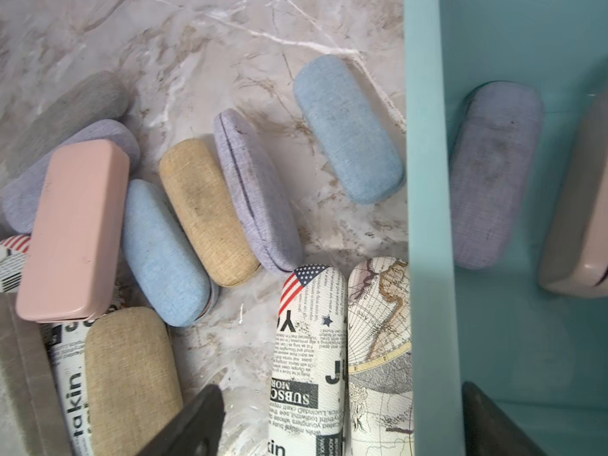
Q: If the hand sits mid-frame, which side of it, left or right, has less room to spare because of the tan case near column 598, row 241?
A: right
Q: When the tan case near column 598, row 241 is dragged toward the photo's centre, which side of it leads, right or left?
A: left
